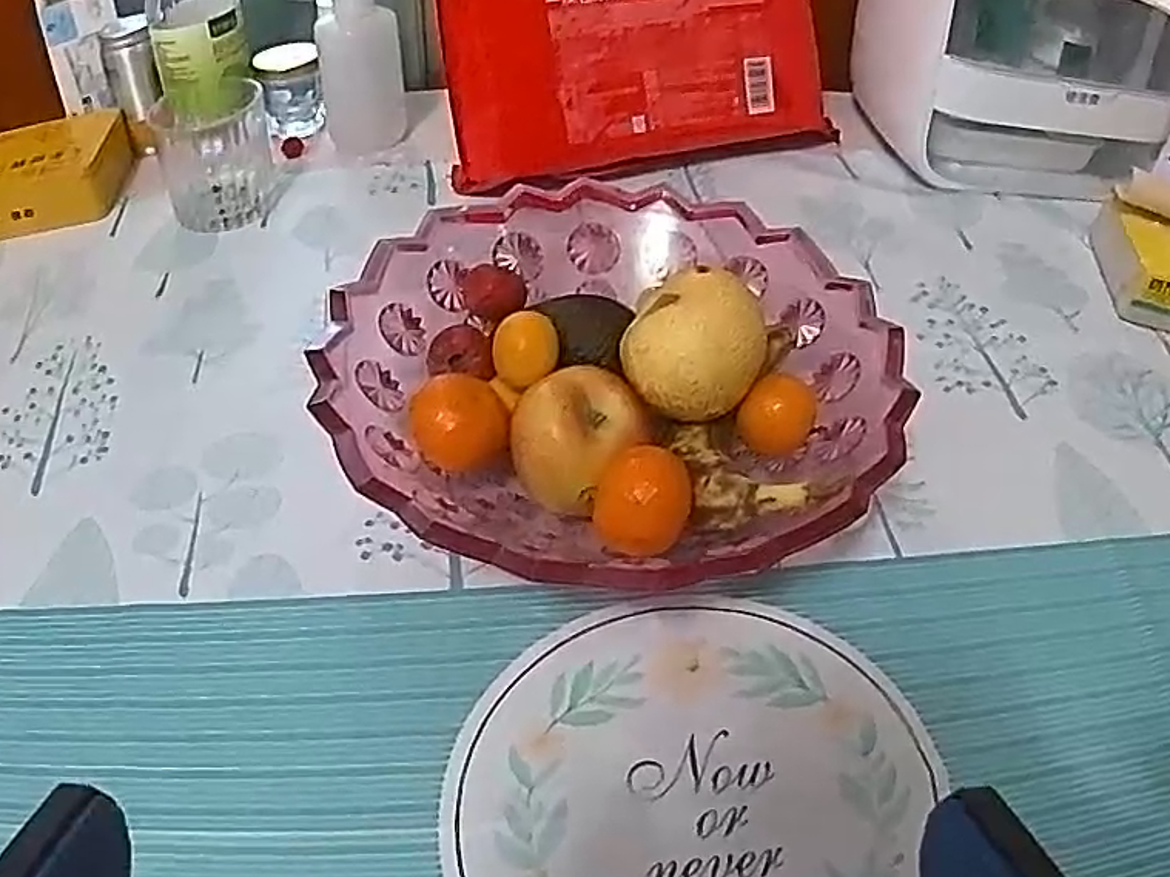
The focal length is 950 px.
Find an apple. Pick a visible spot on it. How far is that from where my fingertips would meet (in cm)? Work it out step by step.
Where the fingertips would meet: pixel (511, 774), depth ~ 13.1 cm
Apple: pixel (575, 418), depth ~ 40.5 cm
Ahead = object depth - fingertip depth = 40.5 - 13.1 = 27.4 cm
Right of the fingertips ~ 2.7 cm
Down from the fingertips ~ -8.2 cm
Distance = sqrt(ahead**2 + right**2 + down**2) = sqrt(27.4**2 + 2.7**2 + (-8.2)**2) = 28.7 cm
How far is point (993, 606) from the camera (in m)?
0.41
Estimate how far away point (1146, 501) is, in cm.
44.3
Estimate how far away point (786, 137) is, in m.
0.68
